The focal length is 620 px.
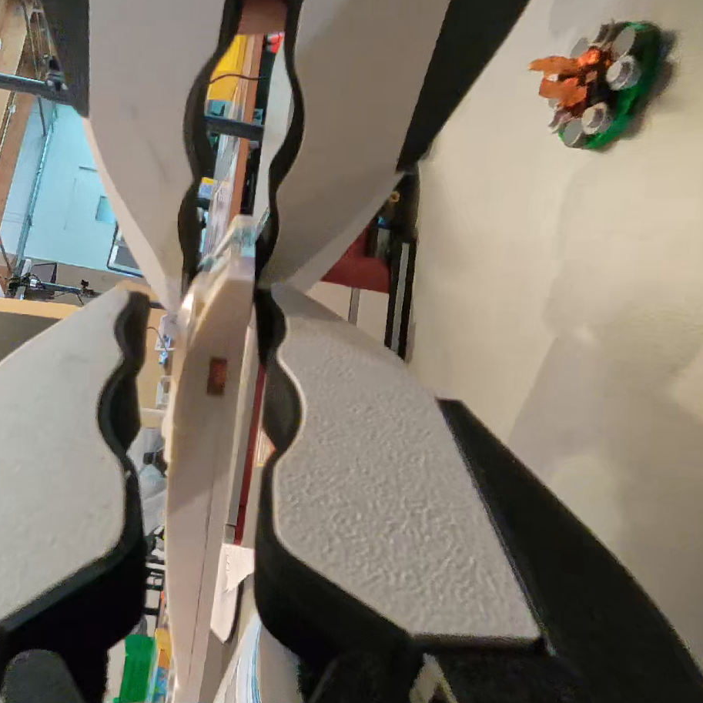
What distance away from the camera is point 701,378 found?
0.478 feet

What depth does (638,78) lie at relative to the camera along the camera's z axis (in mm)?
170

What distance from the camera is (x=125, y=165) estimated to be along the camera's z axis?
0.412 ft

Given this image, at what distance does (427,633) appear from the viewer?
67 mm

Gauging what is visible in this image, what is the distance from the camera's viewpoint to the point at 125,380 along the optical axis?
0.308ft

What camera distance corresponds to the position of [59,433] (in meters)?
0.080

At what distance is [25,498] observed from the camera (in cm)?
7.0

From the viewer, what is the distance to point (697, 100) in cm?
15.9

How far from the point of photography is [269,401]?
0.338ft

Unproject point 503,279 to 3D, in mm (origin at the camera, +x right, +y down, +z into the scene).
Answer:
(43, -23, 218)
